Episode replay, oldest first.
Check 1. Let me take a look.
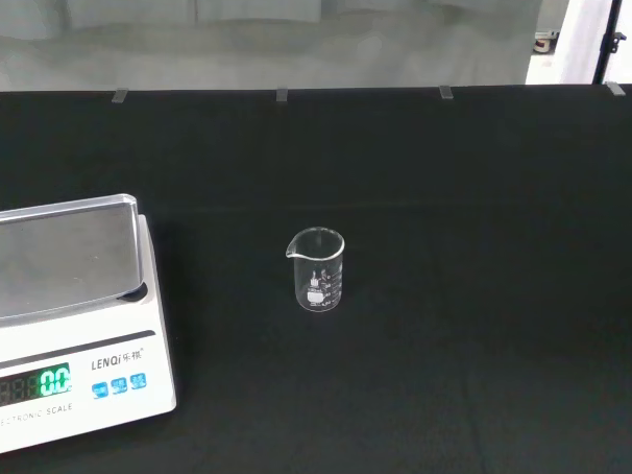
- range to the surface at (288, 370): 61.6 centimetres
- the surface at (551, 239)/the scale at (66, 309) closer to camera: The scale at (66, 309)
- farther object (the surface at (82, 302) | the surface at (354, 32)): The surface at (354, 32)
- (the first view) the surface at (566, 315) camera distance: 66.8 centimetres
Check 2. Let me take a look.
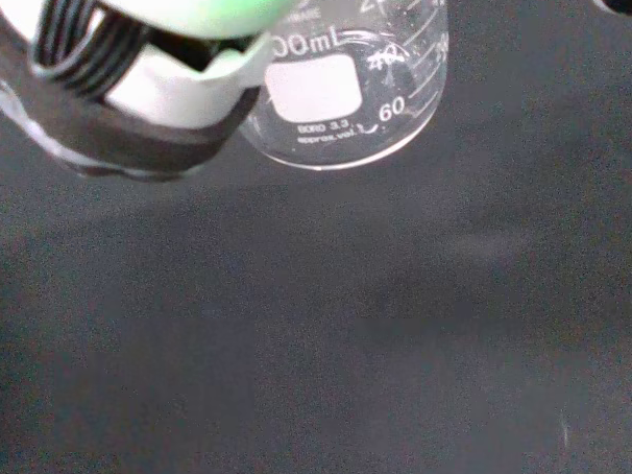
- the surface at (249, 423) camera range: 19.8 centimetres
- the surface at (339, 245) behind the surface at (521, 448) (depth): 10.1 centimetres
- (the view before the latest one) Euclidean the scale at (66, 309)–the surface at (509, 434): 41.3 centimetres
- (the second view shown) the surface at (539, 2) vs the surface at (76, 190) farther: The surface at (539, 2)
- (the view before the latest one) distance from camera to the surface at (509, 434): 56.2 centimetres
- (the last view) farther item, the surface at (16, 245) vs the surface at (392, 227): The surface at (16, 245)
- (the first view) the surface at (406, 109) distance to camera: 99.6 centimetres
